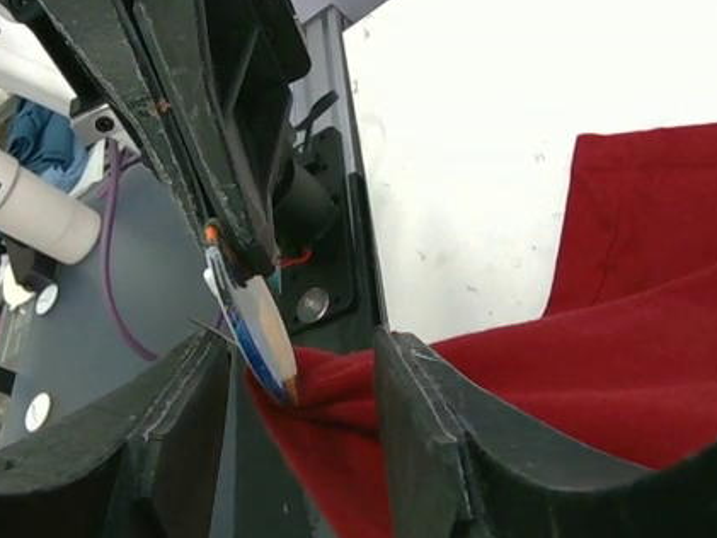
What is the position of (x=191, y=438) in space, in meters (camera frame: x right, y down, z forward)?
(-0.025, 0.025, 0.098)

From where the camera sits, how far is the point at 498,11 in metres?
0.565

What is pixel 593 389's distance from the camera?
1.204 feet

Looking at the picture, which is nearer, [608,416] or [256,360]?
[256,360]

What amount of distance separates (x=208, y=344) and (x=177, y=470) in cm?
4.2

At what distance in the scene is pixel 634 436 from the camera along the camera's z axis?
0.336 meters

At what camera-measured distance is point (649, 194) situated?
0.404 m

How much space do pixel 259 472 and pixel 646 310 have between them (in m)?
0.283

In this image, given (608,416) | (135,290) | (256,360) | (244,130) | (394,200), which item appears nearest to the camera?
(256,360)

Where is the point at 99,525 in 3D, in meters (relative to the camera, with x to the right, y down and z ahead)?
(-0.022, 0.022, 0.056)

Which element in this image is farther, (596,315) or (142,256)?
(142,256)

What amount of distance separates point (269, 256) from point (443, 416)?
7.1cm

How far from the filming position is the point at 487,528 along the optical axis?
66mm

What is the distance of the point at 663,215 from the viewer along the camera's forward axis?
1.293ft

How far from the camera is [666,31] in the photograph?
17.87 inches

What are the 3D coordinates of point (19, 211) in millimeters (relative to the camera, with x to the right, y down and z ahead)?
(-383, -64, 725)

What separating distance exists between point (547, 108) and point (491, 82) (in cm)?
6.3

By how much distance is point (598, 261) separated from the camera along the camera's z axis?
406 mm

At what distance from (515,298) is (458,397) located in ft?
1.112

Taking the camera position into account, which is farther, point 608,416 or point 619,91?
point 619,91

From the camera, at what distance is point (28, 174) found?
2.412 ft

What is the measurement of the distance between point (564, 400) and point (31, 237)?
0.635 m

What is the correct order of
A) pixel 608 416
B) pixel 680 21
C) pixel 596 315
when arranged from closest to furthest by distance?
pixel 608 416
pixel 596 315
pixel 680 21
